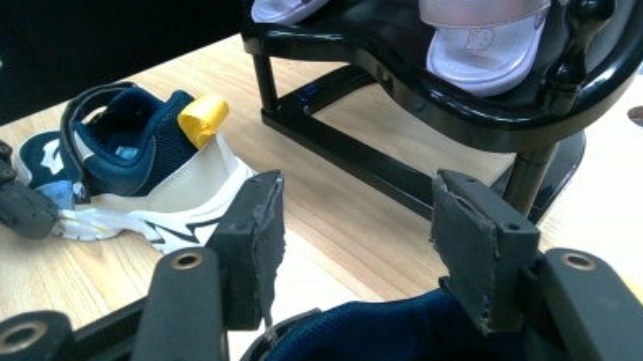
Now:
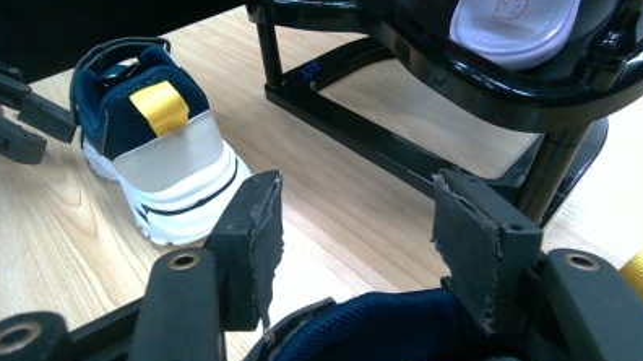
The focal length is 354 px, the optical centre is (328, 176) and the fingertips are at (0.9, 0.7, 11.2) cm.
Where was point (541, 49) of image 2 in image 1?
[507, 78]
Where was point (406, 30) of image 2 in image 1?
[388, 60]
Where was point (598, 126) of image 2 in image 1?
[576, 142]
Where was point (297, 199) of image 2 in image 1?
[292, 218]
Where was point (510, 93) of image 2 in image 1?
[482, 118]
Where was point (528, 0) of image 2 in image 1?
[494, 34]
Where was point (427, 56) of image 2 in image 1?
[407, 85]
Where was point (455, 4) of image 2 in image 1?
[431, 36]
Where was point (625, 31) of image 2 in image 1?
[575, 63]
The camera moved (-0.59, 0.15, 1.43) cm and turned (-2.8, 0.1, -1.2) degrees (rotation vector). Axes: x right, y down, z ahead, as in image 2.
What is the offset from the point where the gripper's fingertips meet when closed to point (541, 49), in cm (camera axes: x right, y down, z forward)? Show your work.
Same point in image 1: (507, 78)
Lens distortion: small
Corrected for the turn = (507, 78) rotated by (2.8, -0.1, 1.2) degrees = (511, 63)
Shift in x = 511 - 541 = -30 px
Pixels from centre = 511 - 328 = 183 px
Depth = (focal length * move right - pixels from centre * move ahead) / shift = (354 * (-0.59) - 183 * 1.43) / (-30) = (-208.86 - 261.69) / (-30) = -470.55 / (-30) = 15.7 cm
Right of the camera = (x - centre x) * depth / focal length = (541 - 328) * 15.7 / 354 = 9.4 cm
Down from the camera = (y - centre y) * depth / focal length = (49 - 176) * 15.7 / 354 = -5.6 cm
From the fingertips = (right, down, depth) - fingertips = (9.4, -5.6, 15.7) - (0.9, 0.7, 11.2) = (8.5, -6.3, 4.5) cm
Would closing now pinch that exact spot? no
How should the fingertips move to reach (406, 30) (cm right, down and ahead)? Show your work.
Same point in image 1: (388, 60)
Lens distortion: small
Corrected for the turn = (388, 60) rotated by (2.8, -0.1, 1.2) degrees = (391, 42)
Shift in x = 391 - 406 = -15 px
Pixels from centre = 391 - 328 = 63 px
Depth = (focal length * move right - pixels from centre * move ahead) / shift = (354 * (-0.59) - 63 * 1.43) / (-15) = (-208.86 - 90.09) / (-15) = -298.95 / (-15) = 19.9 cm
Right of the camera = (x - centre x) * depth / focal length = (406 - 328) * 19.9 / 354 = 4.4 cm
Down from the camera = (y - centre y) * depth / focal length = (30 - 176) * 19.9 / 354 = -8.2 cm
From the fingertips = (right, down, depth) - fingertips = (4.4, -8.2, 19.9) - (0.9, 0.7, 11.2) = (3.5, -8.9, 8.7) cm
Would closing now pinch that exact spot? no
